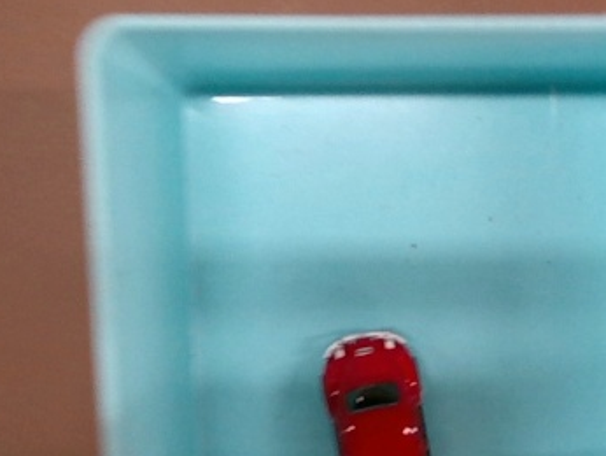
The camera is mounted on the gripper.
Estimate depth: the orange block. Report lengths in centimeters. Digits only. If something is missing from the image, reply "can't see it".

can't see it

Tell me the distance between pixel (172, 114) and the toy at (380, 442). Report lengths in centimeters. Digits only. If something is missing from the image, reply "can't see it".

17.4

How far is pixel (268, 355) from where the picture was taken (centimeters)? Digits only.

33.7

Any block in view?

No

